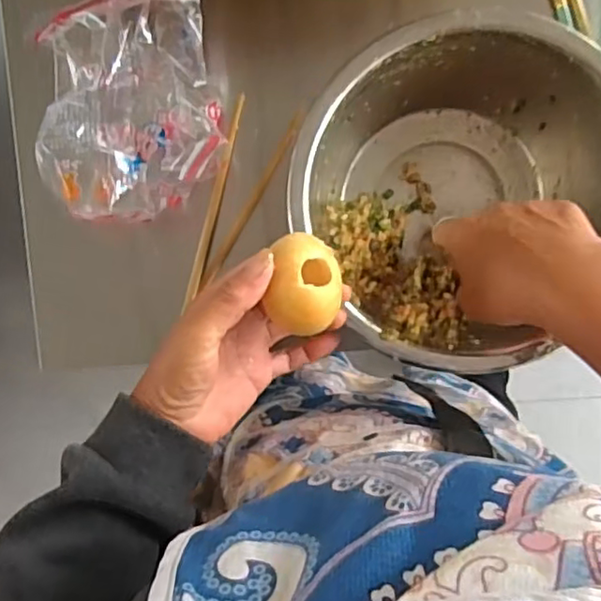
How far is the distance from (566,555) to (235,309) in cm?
23.1

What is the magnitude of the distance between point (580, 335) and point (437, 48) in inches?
8.54

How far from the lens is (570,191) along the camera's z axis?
494 millimetres

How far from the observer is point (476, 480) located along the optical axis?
0.211 m

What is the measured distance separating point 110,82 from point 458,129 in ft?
0.914

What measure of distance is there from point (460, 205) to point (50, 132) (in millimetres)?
334

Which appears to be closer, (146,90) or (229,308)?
(229,308)

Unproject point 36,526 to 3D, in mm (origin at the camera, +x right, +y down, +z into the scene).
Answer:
(-155, 132, 343)

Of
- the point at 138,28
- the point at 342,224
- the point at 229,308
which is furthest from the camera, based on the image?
the point at 342,224

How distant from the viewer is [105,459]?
0.353 m

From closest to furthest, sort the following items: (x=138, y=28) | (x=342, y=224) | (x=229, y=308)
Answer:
1. (x=229, y=308)
2. (x=138, y=28)
3. (x=342, y=224)

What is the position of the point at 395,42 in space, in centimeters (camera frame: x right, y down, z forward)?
(6.0, -16.8, 42.1)

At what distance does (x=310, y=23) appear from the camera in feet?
2.026

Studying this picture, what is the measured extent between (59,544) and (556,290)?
30.6cm

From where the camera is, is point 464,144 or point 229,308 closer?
point 229,308

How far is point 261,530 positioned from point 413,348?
231mm

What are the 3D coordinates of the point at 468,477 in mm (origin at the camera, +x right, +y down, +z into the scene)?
(55, 60, 214)

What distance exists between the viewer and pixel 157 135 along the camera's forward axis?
1.590 feet

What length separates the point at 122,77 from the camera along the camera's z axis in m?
0.464

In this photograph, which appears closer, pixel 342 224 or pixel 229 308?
pixel 229 308

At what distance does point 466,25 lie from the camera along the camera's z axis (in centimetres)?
41.8

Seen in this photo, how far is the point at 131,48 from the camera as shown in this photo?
462 millimetres

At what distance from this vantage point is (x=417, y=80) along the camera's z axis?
479 mm
